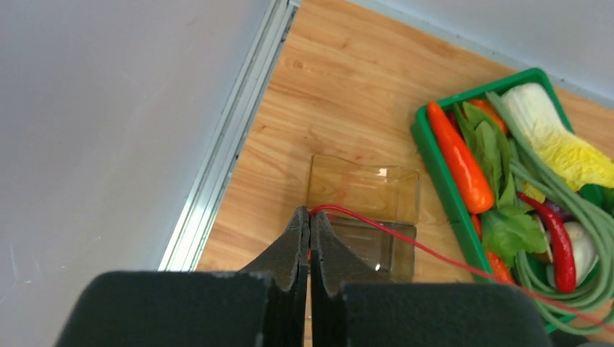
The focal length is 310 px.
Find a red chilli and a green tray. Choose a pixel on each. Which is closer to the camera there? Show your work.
Red chilli: pixel (561, 242), depth ≈ 45.0 cm
Green tray: pixel (531, 75), depth ≈ 50.5 cm
Comparison: 45.0 < 50.5
Answer: red chilli
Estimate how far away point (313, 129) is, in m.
0.505
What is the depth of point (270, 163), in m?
0.486
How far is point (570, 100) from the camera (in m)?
0.586
